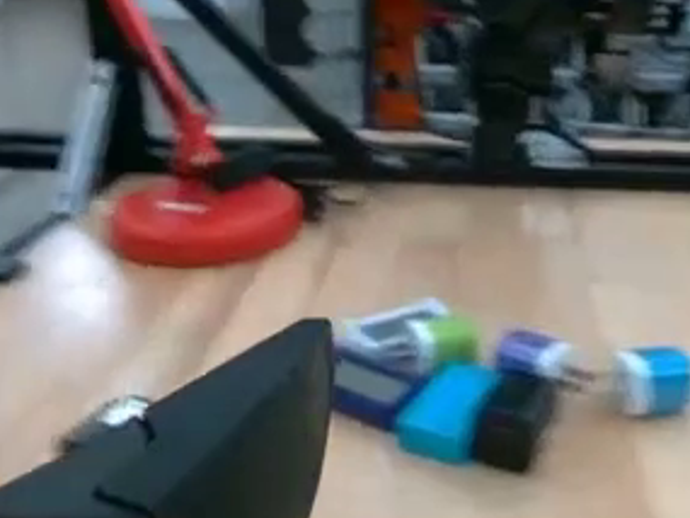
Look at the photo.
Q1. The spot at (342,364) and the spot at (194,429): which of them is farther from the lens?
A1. spot at (342,364)

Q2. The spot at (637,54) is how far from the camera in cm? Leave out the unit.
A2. 223.3

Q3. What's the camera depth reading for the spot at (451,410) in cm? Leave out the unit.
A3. 38.5

